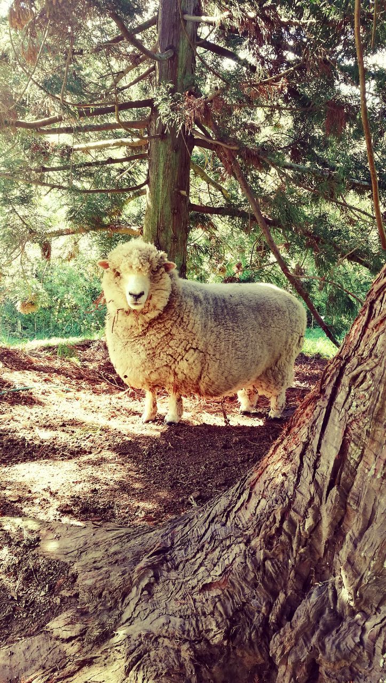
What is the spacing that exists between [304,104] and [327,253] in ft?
3.99

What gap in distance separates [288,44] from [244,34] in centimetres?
55

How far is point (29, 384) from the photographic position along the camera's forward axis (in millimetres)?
4840

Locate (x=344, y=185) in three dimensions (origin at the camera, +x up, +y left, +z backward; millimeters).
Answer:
(1305, -1272, -4062)

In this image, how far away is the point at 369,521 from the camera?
1.25 metres

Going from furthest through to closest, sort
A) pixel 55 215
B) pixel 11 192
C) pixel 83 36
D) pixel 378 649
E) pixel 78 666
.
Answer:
pixel 55 215 → pixel 11 192 → pixel 83 36 → pixel 78 666 → pixel 378 649

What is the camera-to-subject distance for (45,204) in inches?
223

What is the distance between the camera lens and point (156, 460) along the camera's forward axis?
3.13m

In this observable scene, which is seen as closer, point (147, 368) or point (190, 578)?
point (190, 578)

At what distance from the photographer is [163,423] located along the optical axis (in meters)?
4.03

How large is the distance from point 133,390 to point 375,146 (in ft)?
10.7

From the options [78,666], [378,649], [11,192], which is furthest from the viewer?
[11,192]

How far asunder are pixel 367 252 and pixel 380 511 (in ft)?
10.5

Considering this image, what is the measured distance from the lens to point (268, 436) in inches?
150

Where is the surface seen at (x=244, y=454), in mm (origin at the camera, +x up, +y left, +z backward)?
(-757, -346, -3232)

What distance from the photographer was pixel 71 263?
7328 millimetres

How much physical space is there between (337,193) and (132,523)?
3070mm

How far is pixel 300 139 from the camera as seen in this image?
4.28m

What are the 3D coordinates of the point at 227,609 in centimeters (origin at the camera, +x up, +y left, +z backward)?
(-81, -10, -146)

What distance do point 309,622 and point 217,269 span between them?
4993mm

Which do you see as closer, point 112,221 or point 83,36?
point 83,36

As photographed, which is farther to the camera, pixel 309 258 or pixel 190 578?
pixel 309 258

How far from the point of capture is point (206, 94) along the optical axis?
12.8ft
